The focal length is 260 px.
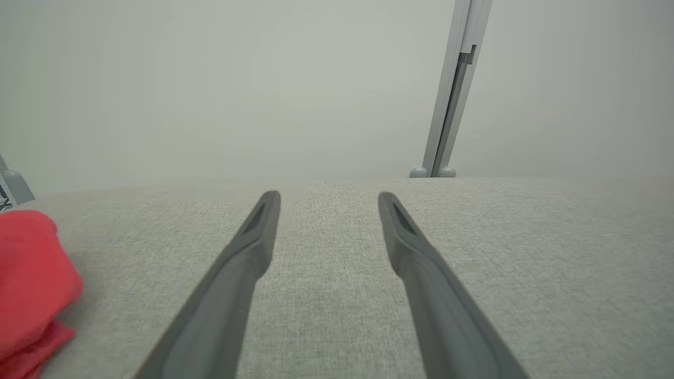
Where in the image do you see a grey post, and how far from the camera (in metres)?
(453, 89), 0.539 metres

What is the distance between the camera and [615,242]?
0.641 ft

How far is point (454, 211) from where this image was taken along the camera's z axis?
0.237m

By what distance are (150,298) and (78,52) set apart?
56.6 cm

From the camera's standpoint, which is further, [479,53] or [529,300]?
[479,53]

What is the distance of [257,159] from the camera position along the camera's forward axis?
0.576 m

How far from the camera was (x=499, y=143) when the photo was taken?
1.937ft

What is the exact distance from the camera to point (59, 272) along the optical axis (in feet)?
0.440

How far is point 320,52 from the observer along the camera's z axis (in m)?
0.476

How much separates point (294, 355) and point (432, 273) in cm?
9.4

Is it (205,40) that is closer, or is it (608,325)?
(608,325)

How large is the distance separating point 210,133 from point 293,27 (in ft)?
0.894

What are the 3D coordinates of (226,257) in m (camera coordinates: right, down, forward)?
(-0.031, 0.021, 0.072)

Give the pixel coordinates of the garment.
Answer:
[28,285]

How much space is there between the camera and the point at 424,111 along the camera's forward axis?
0.543 meters

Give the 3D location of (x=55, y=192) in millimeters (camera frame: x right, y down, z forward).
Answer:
(-682, 22, 591)

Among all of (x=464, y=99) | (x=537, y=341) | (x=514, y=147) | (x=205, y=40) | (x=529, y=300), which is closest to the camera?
(x=537, y=341)

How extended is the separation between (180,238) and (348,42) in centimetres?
43.0

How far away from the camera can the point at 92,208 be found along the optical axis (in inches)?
9.91
